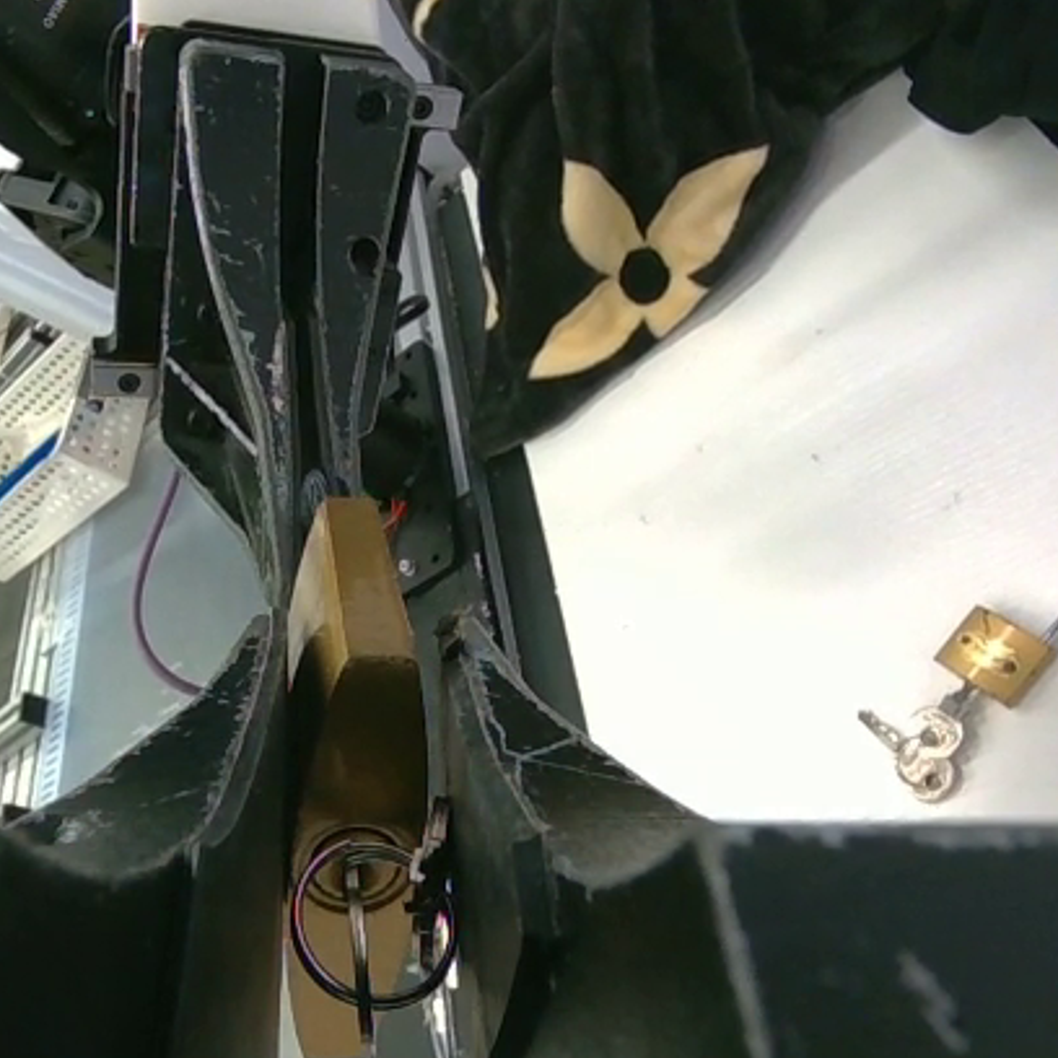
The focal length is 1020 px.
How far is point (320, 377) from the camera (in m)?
0.218
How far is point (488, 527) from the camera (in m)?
0.604
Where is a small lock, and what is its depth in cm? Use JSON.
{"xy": [989, 652], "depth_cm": 36.2}
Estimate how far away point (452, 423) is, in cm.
66.8
